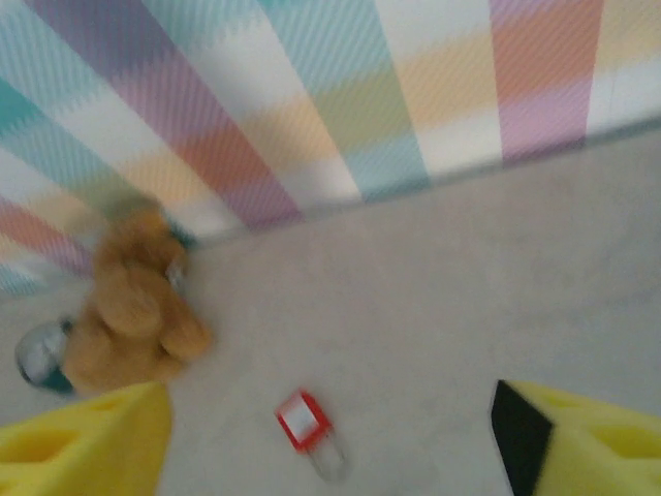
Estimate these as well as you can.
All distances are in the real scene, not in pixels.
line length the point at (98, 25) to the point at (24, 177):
10 inches
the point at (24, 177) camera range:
20 inches
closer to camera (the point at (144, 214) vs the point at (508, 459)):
the point at (508, 459)
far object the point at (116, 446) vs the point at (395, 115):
the point at (395, 115)
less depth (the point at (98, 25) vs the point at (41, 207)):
the point at (98, 25)
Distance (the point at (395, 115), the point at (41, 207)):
19 inches
